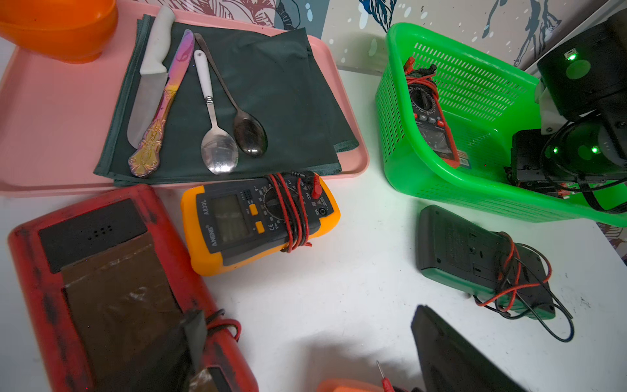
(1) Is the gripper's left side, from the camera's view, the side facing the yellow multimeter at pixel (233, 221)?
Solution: yes
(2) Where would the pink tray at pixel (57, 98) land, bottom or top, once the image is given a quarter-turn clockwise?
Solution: top
